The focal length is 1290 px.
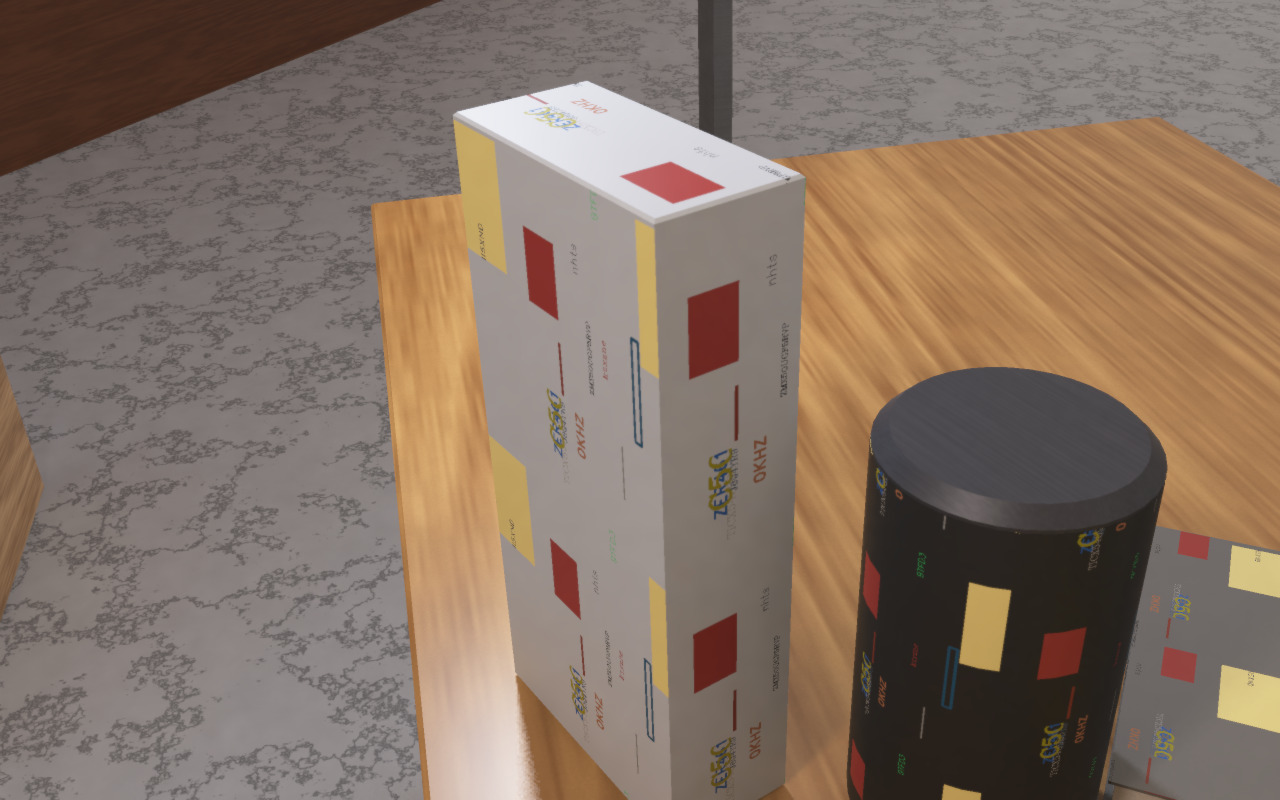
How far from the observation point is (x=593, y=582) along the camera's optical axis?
1.095ft

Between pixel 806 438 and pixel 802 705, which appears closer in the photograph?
pixel 802 705

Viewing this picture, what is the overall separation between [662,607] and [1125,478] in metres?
0.108

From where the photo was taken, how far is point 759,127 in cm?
305.0

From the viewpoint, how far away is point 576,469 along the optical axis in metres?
0.320

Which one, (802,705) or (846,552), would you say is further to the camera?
(846,552)

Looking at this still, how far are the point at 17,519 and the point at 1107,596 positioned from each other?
1708mm

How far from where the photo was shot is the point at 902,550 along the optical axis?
29.2 centimetres

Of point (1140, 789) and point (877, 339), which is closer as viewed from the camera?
point (1140, 789)

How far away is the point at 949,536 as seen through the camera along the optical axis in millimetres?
279

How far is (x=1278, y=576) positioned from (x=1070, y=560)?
0.178m

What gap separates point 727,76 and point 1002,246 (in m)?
2.031

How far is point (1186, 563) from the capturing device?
418mm

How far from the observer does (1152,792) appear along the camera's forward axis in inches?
13.31

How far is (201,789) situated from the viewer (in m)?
1.358

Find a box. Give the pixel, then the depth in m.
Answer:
[641,428], 0.285 m

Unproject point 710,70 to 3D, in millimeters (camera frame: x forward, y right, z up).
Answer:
(2628, 143, 670)

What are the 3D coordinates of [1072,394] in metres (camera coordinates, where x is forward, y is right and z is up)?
(0.308, 0.103, 0.001)
